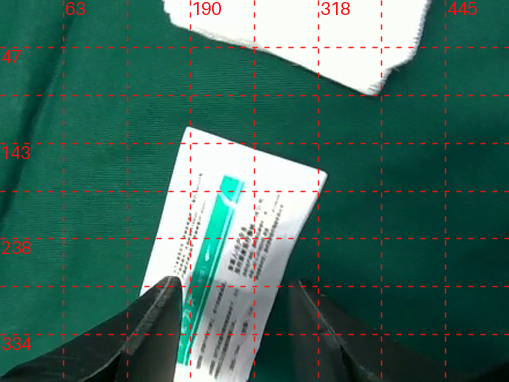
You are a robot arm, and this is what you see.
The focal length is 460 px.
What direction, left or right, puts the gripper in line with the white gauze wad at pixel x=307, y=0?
Right

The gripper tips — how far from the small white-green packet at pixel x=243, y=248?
1.3 cm

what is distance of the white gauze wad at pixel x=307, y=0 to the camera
13.0 cm

